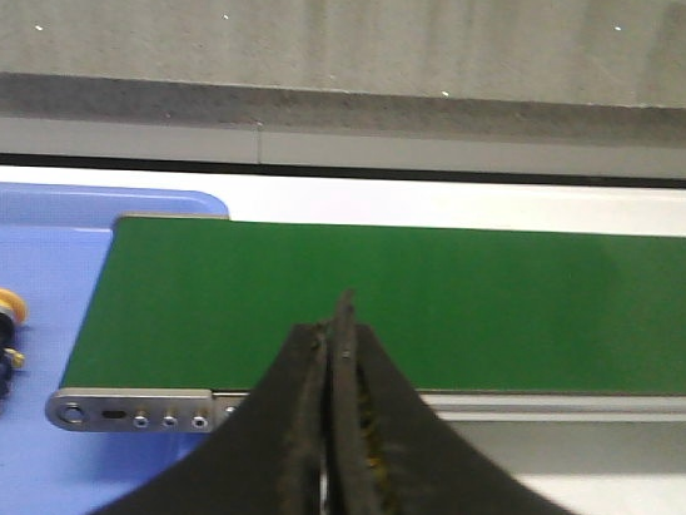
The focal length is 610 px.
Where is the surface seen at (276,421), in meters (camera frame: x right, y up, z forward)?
(-0.009, -0.021, 0.082)

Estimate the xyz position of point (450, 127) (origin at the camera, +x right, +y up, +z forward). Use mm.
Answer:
(105, 128, 600)

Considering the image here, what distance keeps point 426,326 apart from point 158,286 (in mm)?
164

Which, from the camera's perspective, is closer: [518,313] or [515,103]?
[518,313]

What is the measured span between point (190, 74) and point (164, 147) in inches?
3.16

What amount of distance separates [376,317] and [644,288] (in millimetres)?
187

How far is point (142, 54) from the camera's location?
58.4 cm

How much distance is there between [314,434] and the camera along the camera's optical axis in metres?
0.083

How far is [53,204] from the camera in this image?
0.502 meters

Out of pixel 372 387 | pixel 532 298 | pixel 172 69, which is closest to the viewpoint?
pixel 372 387

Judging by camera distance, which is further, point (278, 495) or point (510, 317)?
point (510, 317)

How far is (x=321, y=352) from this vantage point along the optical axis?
109mm

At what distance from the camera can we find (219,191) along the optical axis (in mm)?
588

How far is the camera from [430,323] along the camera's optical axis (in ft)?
1.224

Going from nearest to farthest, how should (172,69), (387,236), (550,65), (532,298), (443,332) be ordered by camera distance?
(443,332)
(532,298)
(387,236)
(172,69)
(550,65)

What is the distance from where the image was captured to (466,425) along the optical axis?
0.397m

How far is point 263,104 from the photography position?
0.566m

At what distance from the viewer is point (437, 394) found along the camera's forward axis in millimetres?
334

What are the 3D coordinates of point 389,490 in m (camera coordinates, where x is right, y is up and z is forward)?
(0.005, -0.025, 0.067)

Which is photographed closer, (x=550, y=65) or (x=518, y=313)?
(x=518, y=313)

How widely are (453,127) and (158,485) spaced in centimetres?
57.0

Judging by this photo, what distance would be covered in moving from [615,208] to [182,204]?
16.60 inches

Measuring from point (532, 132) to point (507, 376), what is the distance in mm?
341
